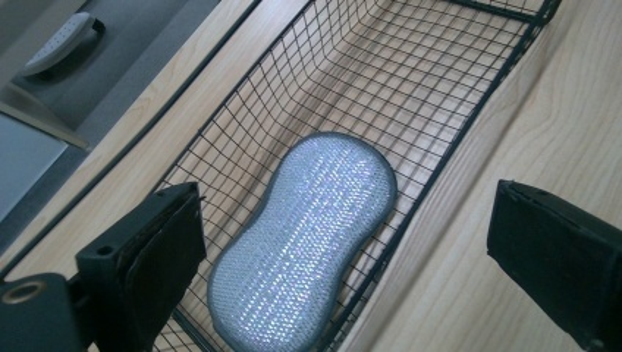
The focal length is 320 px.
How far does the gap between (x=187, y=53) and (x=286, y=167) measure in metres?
0.218

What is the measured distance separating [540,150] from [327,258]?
177 millimetres

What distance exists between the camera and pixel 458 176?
23.4 centimetres

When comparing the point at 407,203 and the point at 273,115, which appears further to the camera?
the point at 273,115

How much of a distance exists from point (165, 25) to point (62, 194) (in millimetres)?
1207

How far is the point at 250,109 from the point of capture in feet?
1.053

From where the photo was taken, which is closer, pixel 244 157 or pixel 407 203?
pixel 407 203

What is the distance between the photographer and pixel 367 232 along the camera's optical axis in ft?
0.735

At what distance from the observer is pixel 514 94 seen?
252 millimetres

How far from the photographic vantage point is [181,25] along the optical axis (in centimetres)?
127.6

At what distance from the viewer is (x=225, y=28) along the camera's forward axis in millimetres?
369

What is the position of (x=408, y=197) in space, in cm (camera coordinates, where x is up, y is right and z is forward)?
(-1.6, 7.3, 24.1)

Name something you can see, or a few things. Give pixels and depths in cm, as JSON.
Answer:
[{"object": "sponge", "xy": [305, 238], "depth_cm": 22.7}]

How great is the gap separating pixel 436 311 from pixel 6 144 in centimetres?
132.9

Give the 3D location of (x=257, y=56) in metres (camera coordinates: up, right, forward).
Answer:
(0.130, -0.058, 0.344)

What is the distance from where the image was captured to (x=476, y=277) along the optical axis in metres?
0.207

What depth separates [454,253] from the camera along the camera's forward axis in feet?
0.707

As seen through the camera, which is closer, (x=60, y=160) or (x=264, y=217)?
(x=264, y=217)
